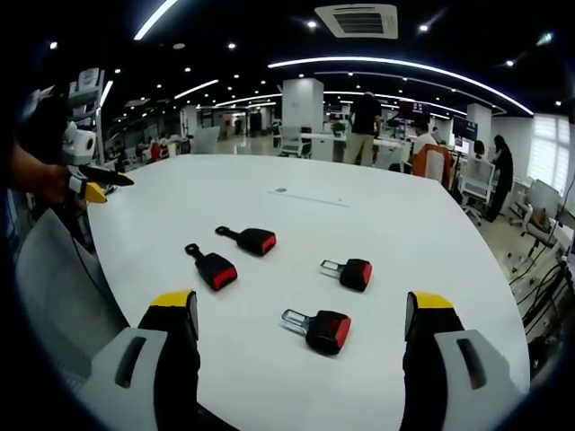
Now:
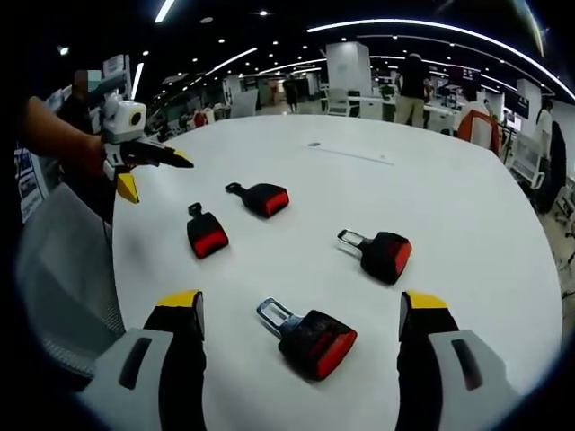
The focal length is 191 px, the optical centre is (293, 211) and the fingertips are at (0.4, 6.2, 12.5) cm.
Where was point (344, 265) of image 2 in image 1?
[328, 283]
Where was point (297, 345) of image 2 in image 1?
[316, 333]
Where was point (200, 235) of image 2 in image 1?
[215, 272]
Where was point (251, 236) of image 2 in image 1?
[253, 270]
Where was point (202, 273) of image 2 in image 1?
[221, 301]
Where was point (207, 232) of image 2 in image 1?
[221, 269]
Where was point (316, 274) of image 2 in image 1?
[311, 291]
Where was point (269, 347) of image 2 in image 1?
[295, 341]
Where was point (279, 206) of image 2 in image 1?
[270, 246]
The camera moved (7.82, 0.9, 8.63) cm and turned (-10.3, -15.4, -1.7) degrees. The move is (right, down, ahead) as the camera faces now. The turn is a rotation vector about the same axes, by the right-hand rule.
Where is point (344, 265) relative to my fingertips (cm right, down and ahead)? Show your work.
In image 1: (328, 283)
Lens distortion: small
With the camera's turn undone = (328, 283) rotated by (10.3, 15.4, 1.7) degrees = (380, 252)
Parallax in x = 380 - 344 = 36 px
Pixels from centre = 380 - 293 = 87 px
Depth = (focal length · move right - pixels from centre · move ahead) / parallax = (191 · 7.82 - 87 · 8.63) / 36 = (1493.62 - 750.81) / 36 = 742.81 / 36 = 20.6 cm
Right of the camera ≈ 5.7 cm
Down from the camera ≈ 6.1 cm
From the fingertips = (right, down, depth) - fingertips = (5.7, 6.1, 20.6) - (0.4, 6.2, 12.5) = (5.3, -0.1, 8.1) cm
Between the fingers? no
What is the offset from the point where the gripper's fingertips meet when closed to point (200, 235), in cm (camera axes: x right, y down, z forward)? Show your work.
In image 1: (215, 272)
Lens distortion: small
With the camera's turn undone = (215, 272) rotated by (10.3, 15.4, 1.7) degrees = (271, 232)
Parallax in x = 271 - 200 = 71 px
Pixels from centre = 271 - 293 = -22 px
Depth = (focal length · move right - pixels from centre · move ahead) / parallax = (191 · 7.82 - (-22) · 8.63) / 71 = (1493.62 - (-189.86)) / 71 = 1683.48 / 71 = 23.7 cm
Right of the camera ≈ -12.7 cm
Down from the camera ≈ 3.3 cm
From the fingertips = (right, down, depth) - fingertips = (-12.7, 3.3, 23.7) - (0.4, 6.2, 12.5) = (-13.1, -2.9, 11.2) cm
Between the fingers? no
